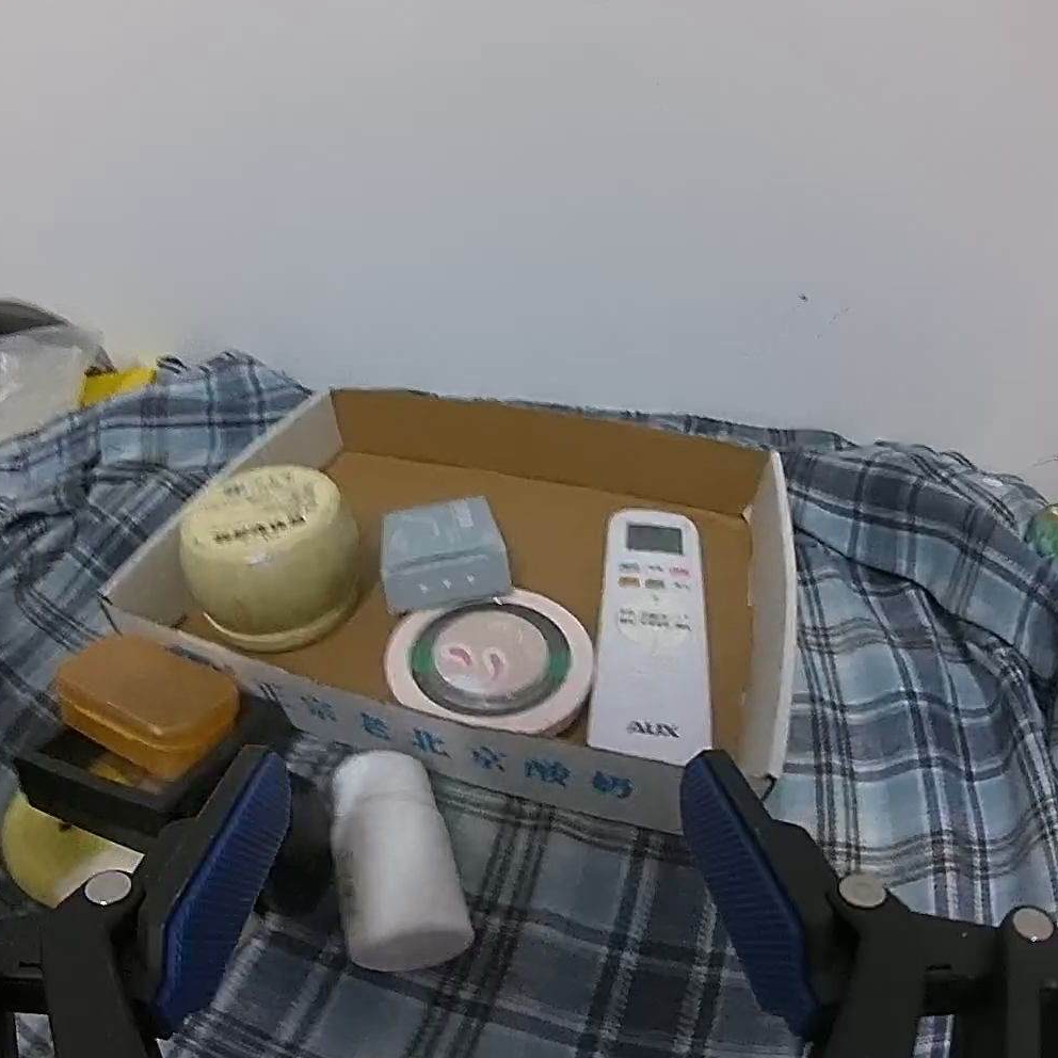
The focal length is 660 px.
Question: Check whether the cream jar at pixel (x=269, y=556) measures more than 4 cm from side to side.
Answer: Yes

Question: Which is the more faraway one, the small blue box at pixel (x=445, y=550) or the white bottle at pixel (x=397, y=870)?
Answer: small blue box

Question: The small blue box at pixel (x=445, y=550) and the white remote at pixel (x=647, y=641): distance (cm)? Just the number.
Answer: 8.0

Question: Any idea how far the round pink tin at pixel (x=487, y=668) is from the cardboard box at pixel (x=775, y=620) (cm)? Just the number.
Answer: 10.3

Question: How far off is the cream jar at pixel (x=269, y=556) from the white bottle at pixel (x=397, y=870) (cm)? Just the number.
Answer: 12.1

